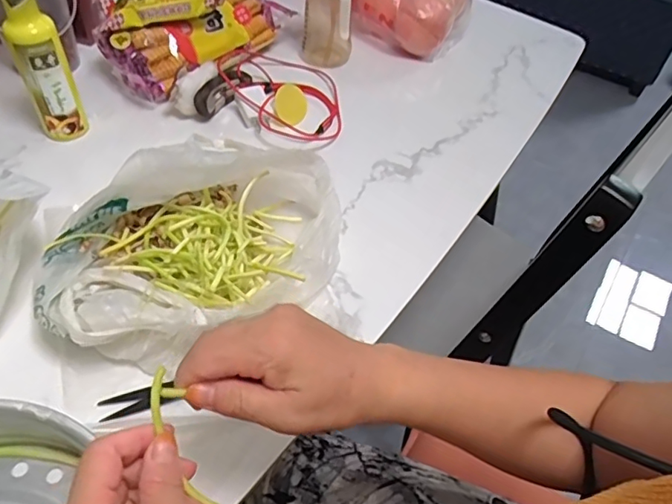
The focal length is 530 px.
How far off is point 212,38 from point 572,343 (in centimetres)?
115.3

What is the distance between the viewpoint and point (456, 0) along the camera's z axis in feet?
2.620

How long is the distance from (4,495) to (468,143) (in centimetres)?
61.8

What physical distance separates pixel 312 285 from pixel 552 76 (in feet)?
1.836

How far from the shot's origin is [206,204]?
0.556 meters

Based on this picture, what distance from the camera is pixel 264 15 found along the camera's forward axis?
2.622ft

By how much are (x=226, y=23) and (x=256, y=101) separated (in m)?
0.153

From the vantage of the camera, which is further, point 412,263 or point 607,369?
point 607,369

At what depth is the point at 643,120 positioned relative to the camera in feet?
7.383

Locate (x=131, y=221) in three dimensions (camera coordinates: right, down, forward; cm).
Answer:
(-21.0, -3.1, 54.9)

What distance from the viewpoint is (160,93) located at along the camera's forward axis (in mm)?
706

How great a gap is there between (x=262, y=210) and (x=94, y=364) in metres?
0.222

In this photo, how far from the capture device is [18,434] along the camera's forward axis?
39.6 cm

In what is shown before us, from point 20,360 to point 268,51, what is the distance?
0.565m

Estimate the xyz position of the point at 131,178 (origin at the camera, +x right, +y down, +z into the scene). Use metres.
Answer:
(-0.196, -0.071, 0.512)

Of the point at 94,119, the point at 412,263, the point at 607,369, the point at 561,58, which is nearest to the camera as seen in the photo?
the point at 412,263

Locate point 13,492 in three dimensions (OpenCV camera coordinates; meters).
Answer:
(-0.240, 0.178, 0.395)

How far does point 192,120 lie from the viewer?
70.2 centimetres

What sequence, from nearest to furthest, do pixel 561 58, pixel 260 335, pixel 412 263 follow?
pixel 260 335 < pixel 412 263 < pixel 561 58

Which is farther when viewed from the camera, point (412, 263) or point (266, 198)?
point (412, 263)

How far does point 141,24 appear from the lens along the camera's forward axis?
0.690m

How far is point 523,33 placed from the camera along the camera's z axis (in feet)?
2.932

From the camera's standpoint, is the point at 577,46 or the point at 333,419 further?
the point at 577,46
